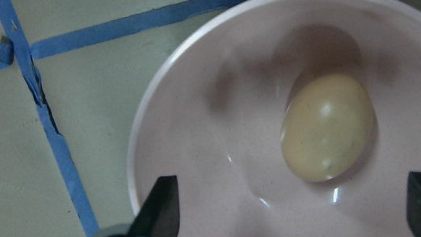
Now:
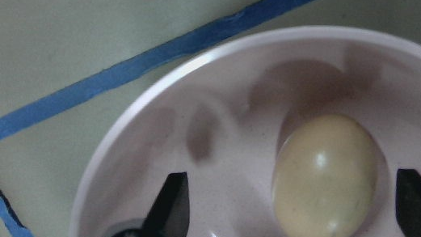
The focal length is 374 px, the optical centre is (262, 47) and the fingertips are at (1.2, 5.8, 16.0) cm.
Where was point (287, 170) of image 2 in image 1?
[298, 111]
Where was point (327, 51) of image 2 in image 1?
[346, 16]
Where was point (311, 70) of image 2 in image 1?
[328, 35]
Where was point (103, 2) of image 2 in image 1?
out of view
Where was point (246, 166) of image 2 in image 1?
[260, 109]
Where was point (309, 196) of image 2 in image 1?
[314, 133]
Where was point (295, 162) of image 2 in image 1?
[307, 105]
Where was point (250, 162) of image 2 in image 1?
[265, 107]
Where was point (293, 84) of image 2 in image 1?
[311, 47]
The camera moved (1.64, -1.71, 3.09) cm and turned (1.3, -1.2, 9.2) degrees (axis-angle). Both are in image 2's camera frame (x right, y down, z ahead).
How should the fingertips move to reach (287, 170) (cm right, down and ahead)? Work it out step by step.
Same point in image 1: (298, 111)
Lens distortion: small
Corrected for the turn = (298, 111) rotated by (-1.3, 1.2, -9.2) degrees = (317, 113)
Parallax in y = 113 - 170 = -57 px
Pixels from centre = 113 - 47 = 66 px
Depth = (focal length * move down - pixels from centre * move ahead) / parallax = (374 * (-1.71) - 66 * 3.09) / (-57) = (-639.54 - 203.94) / (-57) = -843.48 / (-57) = 14.8 cm
Right of the camera = (x - centre x) * depth / focal length = (287 - 262) * 14.8 / 374 = 1.0 cm
Down from the camera = (y - centre y) * depth / focal length = (170 - 47) * 14.8 / 374 = 4.9 cm
From the fingertips = (right, down, depth) - fingertips = (1.0, 4.9, 14.8) - (1.2, 5.8, 16.0) = (-0.2, -0.9, -1.2) cm
Is that point where the fingertips would close? maybe
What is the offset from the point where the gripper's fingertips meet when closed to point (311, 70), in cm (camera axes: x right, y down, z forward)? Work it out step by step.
Same point in image 1: (328, 35)
Lens distortion: small
Corrected for the turn = (328, 35) rotated by (-1.3, 1.2, -9.2) degrees = (334, 32)
Parallax in y = 32 - 70 = -38 px
Pixels from centre = 32 - 47 = -15 px
Depth = (focal length * move down - pixels from centre * move ahead) / parallax = (374 * (-1.71) - (-15) * 3.09) / (-38) = (-639.54 - (-46.35)) / (-38) = -593.19 / (-38) = 15.6 cm
Right of the camera = (x - centre x) * depth / focal length = (311 - 262) * 15.6 / 374 = 2.0 cm
Down from the camera = (y - centre y) * depth / focal length = (70 - 47) * 15.6 / 374 = 1.0 cm
From the fingertips = (right, down, depth) - fingertips = (2.0, 1.0, 15.6) - (1.2, 5.8, 16.0) = (0.8, -4.8, -0.4) cm
Is that point where the fingertips would close? no
